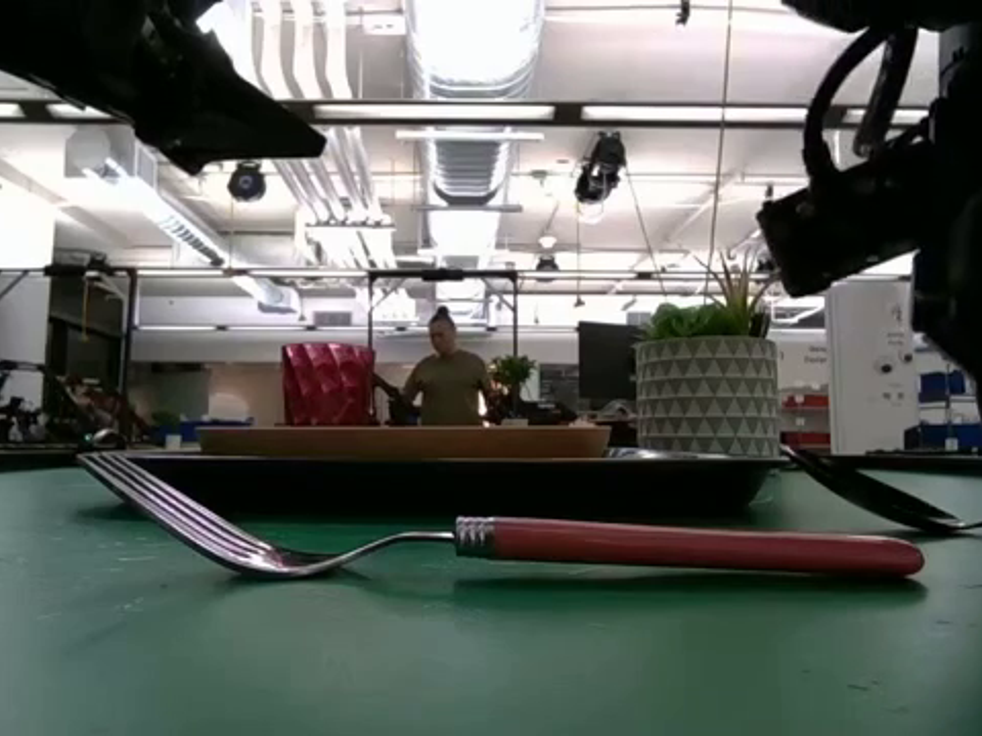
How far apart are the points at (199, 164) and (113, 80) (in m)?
0.15
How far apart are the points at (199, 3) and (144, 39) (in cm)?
12.0
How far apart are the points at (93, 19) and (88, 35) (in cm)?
0.7
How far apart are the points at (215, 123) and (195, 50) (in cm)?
3.6
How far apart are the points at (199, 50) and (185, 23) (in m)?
0.07
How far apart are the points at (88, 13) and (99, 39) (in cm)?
1.1
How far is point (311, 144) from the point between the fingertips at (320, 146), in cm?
0.7
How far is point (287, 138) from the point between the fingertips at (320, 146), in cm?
2.0
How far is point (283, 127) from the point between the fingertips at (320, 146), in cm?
2.3
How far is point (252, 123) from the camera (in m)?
0.37
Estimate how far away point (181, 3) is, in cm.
36.8
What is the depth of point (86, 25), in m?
0.28
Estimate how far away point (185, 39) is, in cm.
33.9
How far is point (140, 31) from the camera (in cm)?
28.2
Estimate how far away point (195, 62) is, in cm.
33.9
